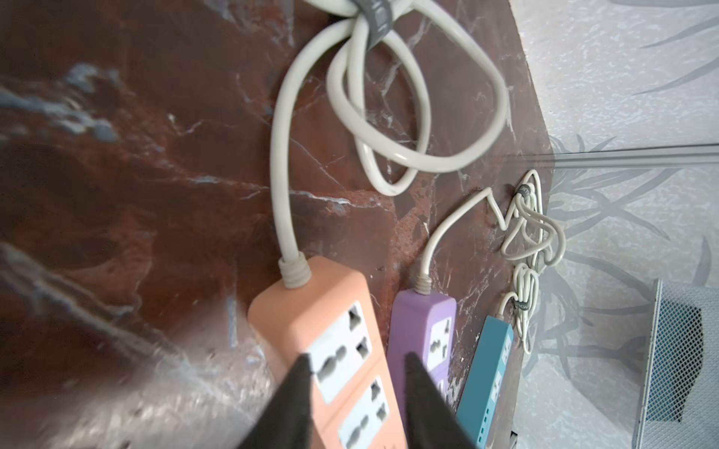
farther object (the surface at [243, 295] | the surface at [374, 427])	The surface at [374, 427].
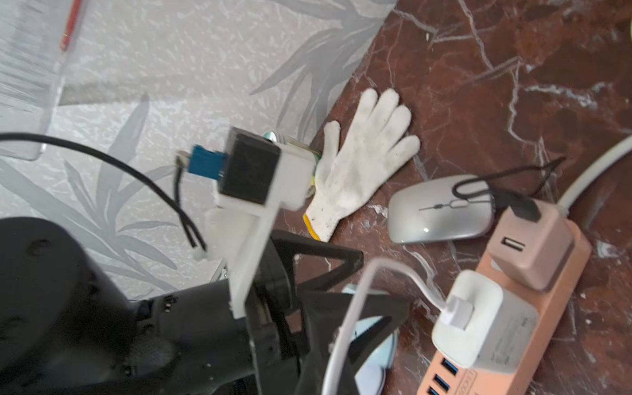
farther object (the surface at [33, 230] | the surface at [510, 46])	The surface at [510, 46].
